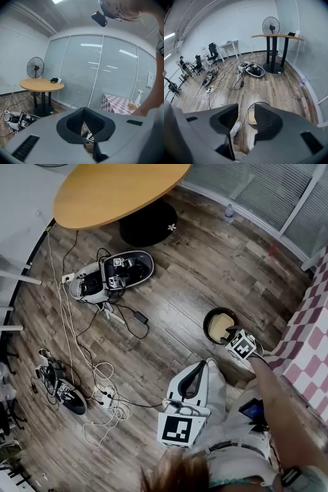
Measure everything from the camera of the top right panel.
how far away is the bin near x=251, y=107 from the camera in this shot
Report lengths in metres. The depth of the bin near x=251, y=107 is 0.613 m.
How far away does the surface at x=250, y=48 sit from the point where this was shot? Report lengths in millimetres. The surface at x=250, y=48 sits 1968 mm from the camera.
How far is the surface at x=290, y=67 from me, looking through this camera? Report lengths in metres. In camera coordinates, the surface at x=290, y=67 has a depth of 0.959 m.
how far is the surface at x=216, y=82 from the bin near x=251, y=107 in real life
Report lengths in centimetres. The surface at x=216, y=82 lies at a distance from the bin near x=251, y=107 of about 105.6 cm.
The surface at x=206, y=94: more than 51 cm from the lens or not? yes
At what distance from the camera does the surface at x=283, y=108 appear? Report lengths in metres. Measured from the camera, the surface at x=283, y=108 is 0.495 m away.
